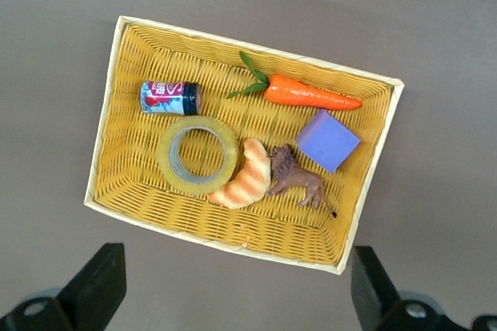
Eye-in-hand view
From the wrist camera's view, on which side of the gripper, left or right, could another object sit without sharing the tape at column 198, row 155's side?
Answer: Right.
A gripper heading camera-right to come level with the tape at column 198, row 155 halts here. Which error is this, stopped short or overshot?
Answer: Overshot.
